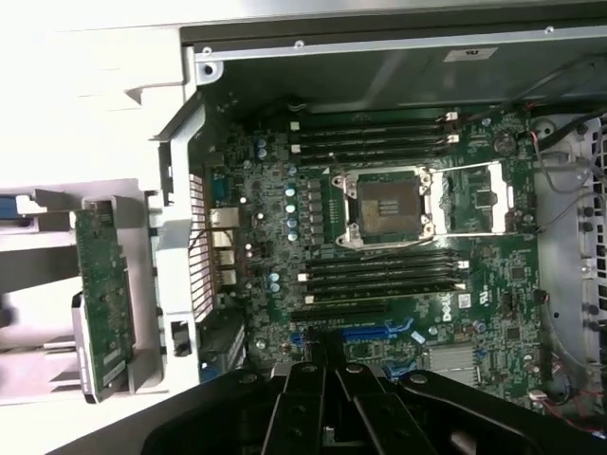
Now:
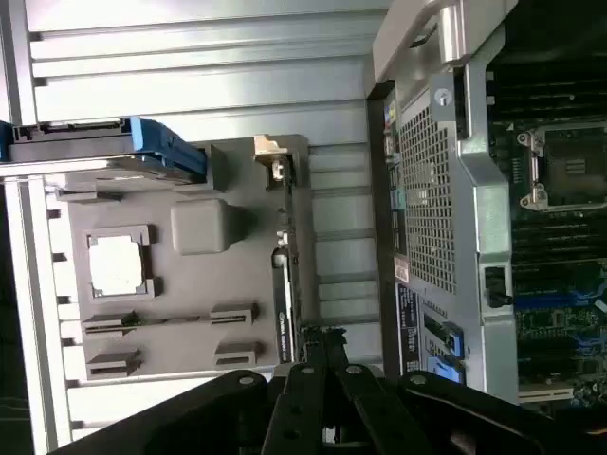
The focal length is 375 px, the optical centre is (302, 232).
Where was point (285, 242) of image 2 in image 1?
[80, 284]
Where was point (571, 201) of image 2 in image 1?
[386, 239]
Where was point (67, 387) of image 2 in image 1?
out of view
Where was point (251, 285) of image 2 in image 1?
hidden
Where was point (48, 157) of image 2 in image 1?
out of view
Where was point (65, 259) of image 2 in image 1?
out of view
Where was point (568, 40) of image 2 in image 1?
[358, 95]
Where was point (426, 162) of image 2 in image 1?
hidden
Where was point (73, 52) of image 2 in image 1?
out of view
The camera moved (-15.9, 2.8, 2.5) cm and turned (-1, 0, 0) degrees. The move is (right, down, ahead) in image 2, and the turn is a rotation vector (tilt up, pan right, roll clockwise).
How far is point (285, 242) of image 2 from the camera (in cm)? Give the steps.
Same point in image 1: (80, 284)
Lens distortion: small
With the camera's turn undone = (80, 284) rotated by (1, 0, 0) degrees = (81, 277)
Disparity in x = 81 - 285 = -204 px
Pixels from centre = 81 - 302 = -221 px
Depth = (focal length * move right - pixels from centre * move ahead) / disparity = (375 * (-15.9) - (-221) * 2.5) / (-204) = (-5962.5 - (-552.5)) / (-204) = -5410 / (-204) = 26.5 cm
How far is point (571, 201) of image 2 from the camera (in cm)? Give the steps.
Same point in image 1: (386, 239)
Lens distortion: small
With the camera's turn undone = (386, 239) rotated by (1, 0, 0) degrees = (386, 232)
Disparity in x = 386 - 571 = -185 px
Pixels from centre = 386 - 302 = 84 px
Depth = (focal length * move right - pixels from centre * move ahead) / disparity = (375 * (-15.9) - 84 * 2.5) / (-185) = (-5962.5 - 210) / (-185) = -6172.5 / (-185) = 33.4 cm
